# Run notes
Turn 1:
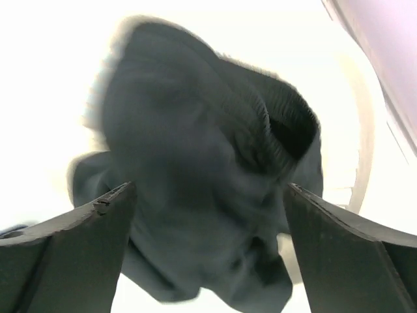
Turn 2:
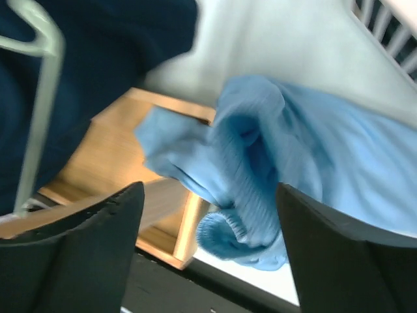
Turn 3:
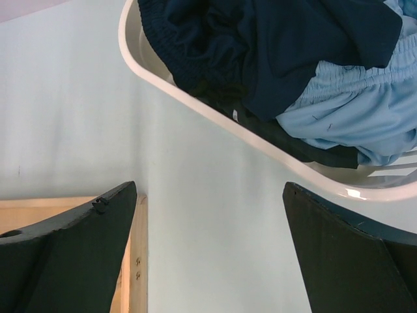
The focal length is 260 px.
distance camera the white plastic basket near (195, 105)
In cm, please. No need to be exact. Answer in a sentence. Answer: The white plastic basket near (195, 105) sits about 27 cm away.
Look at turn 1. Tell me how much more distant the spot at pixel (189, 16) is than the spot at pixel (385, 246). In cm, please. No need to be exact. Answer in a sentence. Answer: The spot at pixel (189, 16) is 33 cm farther back.
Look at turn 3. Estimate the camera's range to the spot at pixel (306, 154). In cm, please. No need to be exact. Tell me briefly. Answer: Somewhere near 31 cm.
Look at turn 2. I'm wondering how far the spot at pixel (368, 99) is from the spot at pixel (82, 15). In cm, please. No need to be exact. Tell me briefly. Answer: roughly 34 cm
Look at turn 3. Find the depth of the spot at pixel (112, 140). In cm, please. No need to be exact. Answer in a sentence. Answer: I'd estimate 49 cm.
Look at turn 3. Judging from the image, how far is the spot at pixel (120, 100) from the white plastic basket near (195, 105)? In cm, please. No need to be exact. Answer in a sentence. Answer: My estimate is 29 cm.
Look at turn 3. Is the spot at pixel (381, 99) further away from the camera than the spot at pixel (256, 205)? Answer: no
